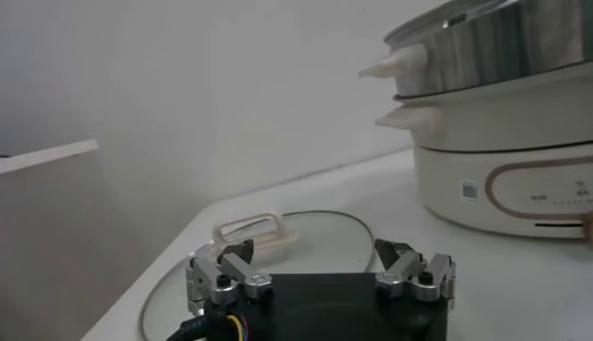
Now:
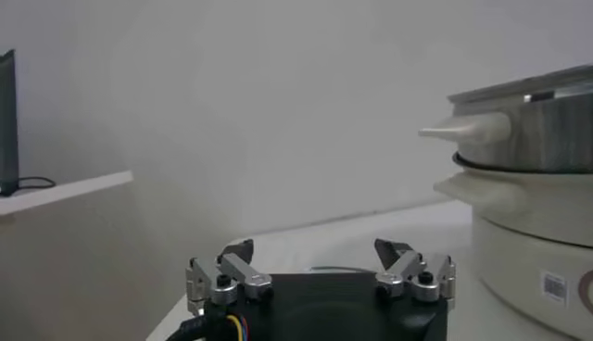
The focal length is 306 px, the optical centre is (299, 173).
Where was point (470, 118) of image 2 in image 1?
[397, 51]
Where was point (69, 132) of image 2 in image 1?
[26, 110]
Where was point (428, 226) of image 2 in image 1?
[386, 171]
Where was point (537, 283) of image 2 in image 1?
[458, 191]
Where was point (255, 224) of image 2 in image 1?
[227, 188]
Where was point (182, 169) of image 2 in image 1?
[150, 139]
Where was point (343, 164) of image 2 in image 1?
[306, 122]
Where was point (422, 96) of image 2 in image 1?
[376, 51]
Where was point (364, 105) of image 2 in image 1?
[322, 62]
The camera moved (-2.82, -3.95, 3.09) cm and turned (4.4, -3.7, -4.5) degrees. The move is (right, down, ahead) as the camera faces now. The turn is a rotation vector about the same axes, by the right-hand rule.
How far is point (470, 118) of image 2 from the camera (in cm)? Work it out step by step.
Same point in image 1: (397, 51)
Lens distortion: small
Without the rotation = (397, 51) rotated by (-4.4, 3.7, 4.5) degrees = (425, 84)
Disparity in x = 425 - 470 = -45 px
Pixels from centre = 425 - 299 = 126 px
Depth = (focal length × move right - pixels from centre × move ahead) / disparity = (306 × (-2.82) - 126 × 3.09) / (-45) = (-862.92 - 389.34) / (-45) = -1252.26 / (-45) = 27.8 cm
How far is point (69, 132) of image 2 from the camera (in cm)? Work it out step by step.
Same point in image 1: (26, 110)
Lens distortion: small
Without the rotation = (26, 110) rotated by (-4.4, 3.7, 4.5) degrees = (68, 118)
Disparity in y = 118 - 132 = -14 px
Pixels from centre = 118 - 173 = -55 px
Depth = (focal length × move down - pixels from centre × move ahead) / disparity = (306 × (-3.95) - (-55) × 3.09) / (-14) = (-1208.7 - (-169.95)) / (-14) = -1038.75 / (-14) = 74.2 cm
